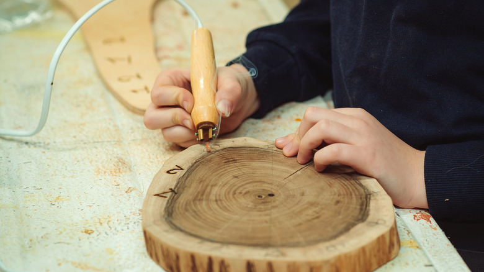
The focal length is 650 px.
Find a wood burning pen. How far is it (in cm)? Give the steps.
Location: (203, 86)
Edges: (201, 27), (207, 140)
Size in pixels = √((207 − 201)² + (140 − 27)²) = 113 px
Physical size ≈ 13.0 cm
Distance = focal length × physical size ÷ size in pixels = 650 × 13.0 ÷ 113 = 74.8 cm
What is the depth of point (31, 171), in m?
0.76
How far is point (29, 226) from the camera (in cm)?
67.4
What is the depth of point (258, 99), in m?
0.87
